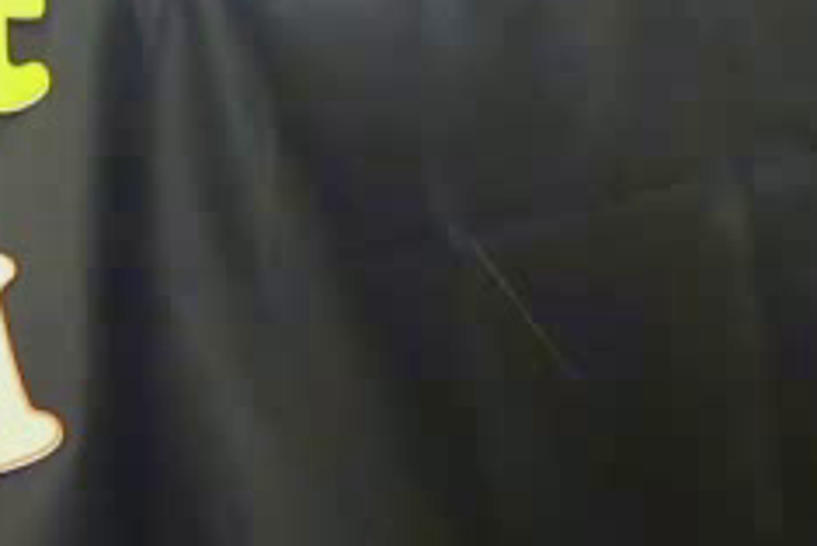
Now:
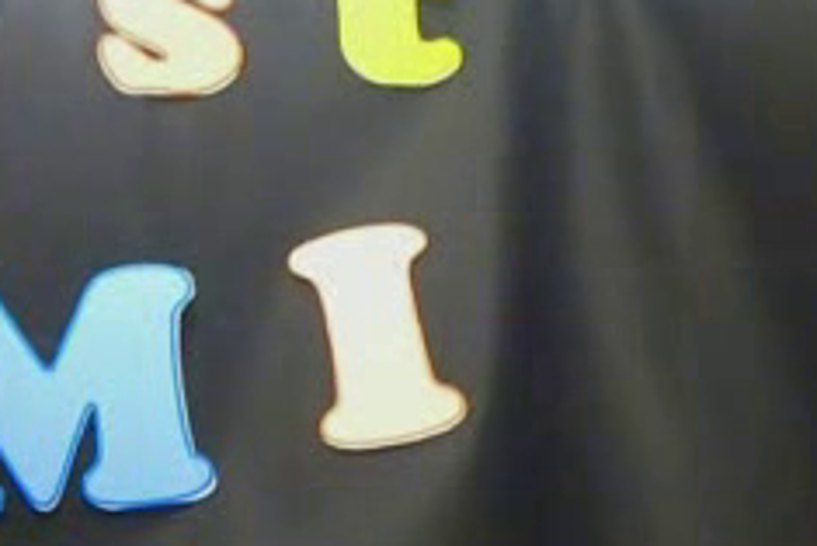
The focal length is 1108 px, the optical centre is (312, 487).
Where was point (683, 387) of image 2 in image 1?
[270, 397]
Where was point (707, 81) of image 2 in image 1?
[289, 98]
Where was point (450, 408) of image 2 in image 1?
[47, 433]
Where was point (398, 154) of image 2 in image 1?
out of view
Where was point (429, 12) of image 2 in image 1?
[19, 36]
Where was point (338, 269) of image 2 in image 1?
out of view
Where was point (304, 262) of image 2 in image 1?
out of view
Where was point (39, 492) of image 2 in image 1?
out of view
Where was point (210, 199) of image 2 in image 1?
out of view
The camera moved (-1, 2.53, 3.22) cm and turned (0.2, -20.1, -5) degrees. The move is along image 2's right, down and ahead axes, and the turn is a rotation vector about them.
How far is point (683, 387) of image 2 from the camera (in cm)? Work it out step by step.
Same point in image 1: (270, 397)
Lens distortion: too large to triangulate
Depth ≈ 112.7 cm
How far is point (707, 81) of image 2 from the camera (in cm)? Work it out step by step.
Same point in image 1: (289, 98)
Lens distortion: too large to triangulate
Depth ≈ 105.6 cm
